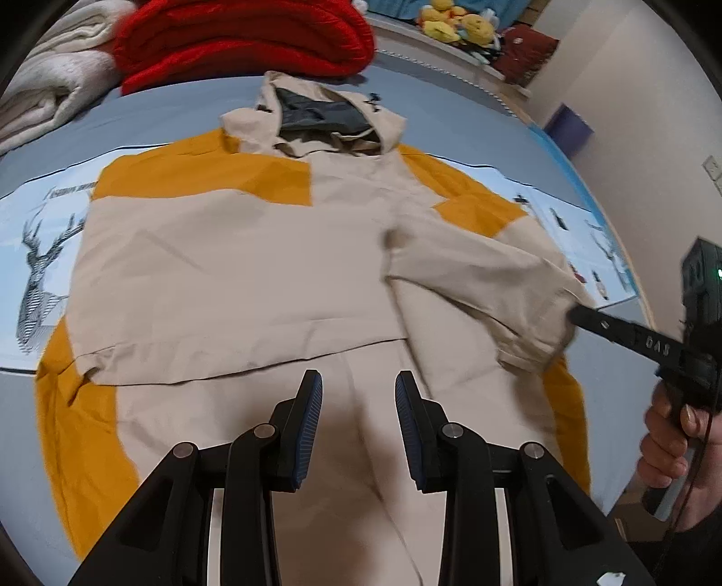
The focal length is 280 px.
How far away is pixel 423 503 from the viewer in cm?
18.4

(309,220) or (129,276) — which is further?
(309,220)

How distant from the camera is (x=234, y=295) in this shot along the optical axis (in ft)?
0.688

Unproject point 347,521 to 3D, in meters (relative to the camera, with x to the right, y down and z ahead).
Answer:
(-0.009, 0.165, 0.164)

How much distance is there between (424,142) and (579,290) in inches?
15.10

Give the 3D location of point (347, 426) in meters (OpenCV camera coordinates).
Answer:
(-0.009, 0.094, 0.202)

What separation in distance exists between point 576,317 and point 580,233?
0.551 metres

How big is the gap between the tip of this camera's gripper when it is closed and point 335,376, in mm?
90

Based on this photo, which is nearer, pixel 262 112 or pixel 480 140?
pixel 262 112

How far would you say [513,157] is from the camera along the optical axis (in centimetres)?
57.8

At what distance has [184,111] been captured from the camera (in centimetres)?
30.3

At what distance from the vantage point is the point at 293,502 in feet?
0.530

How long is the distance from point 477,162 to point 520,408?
46.2cm

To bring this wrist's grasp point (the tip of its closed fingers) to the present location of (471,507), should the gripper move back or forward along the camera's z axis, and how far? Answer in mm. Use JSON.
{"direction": "back", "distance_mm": 80}

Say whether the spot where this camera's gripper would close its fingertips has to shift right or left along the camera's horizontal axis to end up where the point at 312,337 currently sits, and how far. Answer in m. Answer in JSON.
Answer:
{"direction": "left", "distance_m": 0.037}

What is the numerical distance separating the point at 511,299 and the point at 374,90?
22.30 inches

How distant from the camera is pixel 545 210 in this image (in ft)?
1.624

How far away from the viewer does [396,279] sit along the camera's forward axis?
259 millimetres

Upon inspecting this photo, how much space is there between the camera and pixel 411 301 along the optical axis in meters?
0.251

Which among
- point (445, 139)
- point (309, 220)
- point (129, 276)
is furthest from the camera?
point (445, 139)

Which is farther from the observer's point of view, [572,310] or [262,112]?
[262,112]

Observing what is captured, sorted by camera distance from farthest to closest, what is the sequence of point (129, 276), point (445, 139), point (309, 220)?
point (445, 139)
point (309, 220)
point (129, 276)

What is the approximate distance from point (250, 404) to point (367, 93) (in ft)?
2.035

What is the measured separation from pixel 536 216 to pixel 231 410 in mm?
586

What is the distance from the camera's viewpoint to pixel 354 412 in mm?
208

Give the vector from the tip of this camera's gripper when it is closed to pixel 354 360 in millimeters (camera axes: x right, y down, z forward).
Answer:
(-4, 11, 94)

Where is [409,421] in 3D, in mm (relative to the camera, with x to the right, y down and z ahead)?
(18, 41, 92)
